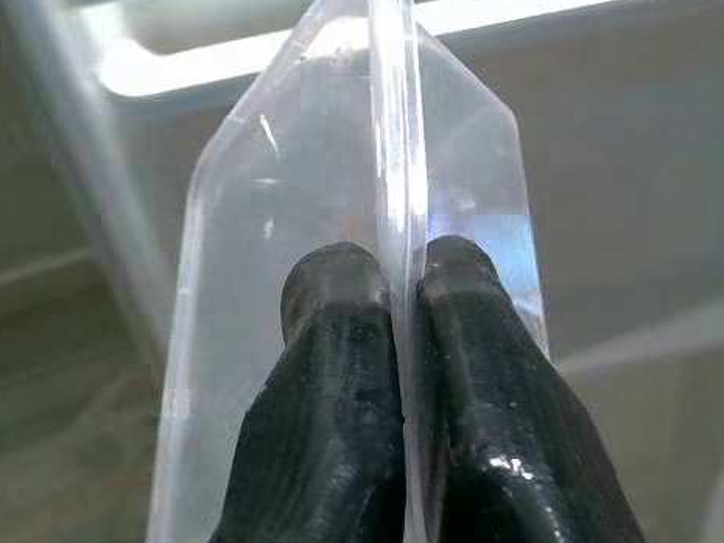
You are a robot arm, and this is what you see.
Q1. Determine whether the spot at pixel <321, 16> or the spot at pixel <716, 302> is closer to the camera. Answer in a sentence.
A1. The spot at pixel <321, 16> is closer.

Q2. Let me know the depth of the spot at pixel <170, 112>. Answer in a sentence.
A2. That's 21.6 cm.

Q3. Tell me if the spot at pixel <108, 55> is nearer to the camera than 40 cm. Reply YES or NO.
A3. YES.

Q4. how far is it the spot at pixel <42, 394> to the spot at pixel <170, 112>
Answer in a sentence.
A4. They're about 71.7 cm apart.

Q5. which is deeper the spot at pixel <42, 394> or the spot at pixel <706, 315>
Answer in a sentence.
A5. The spot at pixel <42, 394> is further.

